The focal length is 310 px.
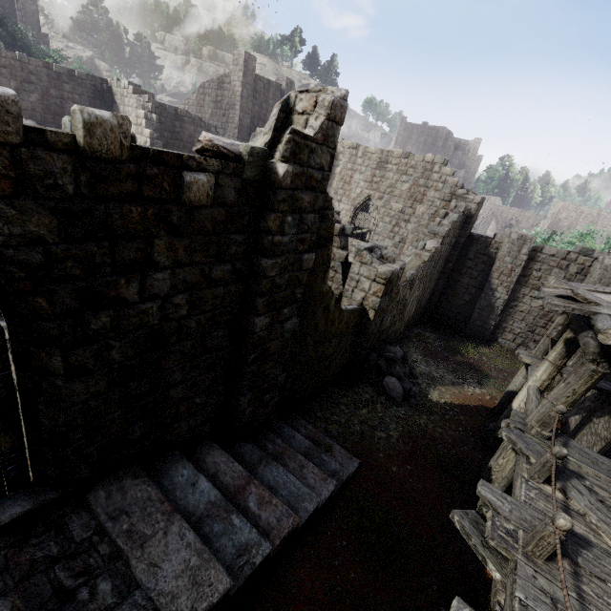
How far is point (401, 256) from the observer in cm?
1906

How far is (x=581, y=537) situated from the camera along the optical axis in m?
4.52

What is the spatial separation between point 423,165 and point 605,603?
1817 cm

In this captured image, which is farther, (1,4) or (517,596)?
(1,4)

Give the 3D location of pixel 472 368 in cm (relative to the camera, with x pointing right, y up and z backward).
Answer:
(790, -301, -1449)

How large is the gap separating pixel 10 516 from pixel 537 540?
22.3ft

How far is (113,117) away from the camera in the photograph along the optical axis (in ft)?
9.11

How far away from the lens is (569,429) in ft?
35.9

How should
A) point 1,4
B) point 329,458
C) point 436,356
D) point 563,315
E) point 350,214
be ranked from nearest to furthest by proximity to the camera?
point 329,458, point 563,315, point 436,356, point 350,214, point 1,4

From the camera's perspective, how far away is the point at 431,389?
1200 cm

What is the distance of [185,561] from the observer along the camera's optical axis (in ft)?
12.9

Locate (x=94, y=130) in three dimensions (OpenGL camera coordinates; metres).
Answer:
(-1.87, 1.56, -2.72)

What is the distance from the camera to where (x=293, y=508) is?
18.1 ft

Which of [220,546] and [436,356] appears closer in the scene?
[220,546]

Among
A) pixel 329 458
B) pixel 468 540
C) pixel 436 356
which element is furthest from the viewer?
pixel 436 356

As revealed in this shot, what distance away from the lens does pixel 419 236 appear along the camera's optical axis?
18.3m

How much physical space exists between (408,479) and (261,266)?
6691 millimetres

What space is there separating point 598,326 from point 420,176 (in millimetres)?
14307

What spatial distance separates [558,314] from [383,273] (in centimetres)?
1374

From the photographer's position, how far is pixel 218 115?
2675 cm

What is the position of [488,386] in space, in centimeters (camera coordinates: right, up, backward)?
(790, -349, -1320)

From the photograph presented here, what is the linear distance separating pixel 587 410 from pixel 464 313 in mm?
9111
